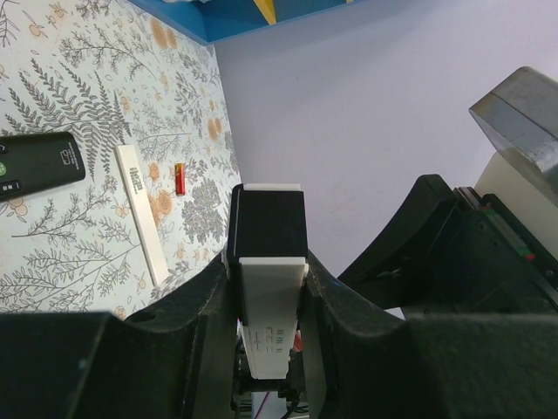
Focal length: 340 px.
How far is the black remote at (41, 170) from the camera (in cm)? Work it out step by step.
Actual span ≈ 4.1 cm
Endpoints: (38, 133), (43, 191)
Apparent span = √((43 − 38)² + (191 − 133)²) = 58 px
Distance from the camera = focal length × actual span / apparent span = 340 × 4.1 / 58 = 24.0 cm
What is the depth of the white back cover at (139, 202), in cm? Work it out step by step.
Actual span ≈ 15.2 cm
Endpoints: (123, 144), (162, 281)
Apparent span = √((162 − 123)² + (281 − 144)²) = 142 px
Distance from the camera = focal length × actual span / apparent span = 340 × 15.2 / 142 = 36.4 cm
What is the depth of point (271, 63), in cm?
72.1
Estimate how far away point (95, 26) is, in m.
0.336
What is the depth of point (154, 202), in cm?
39.4
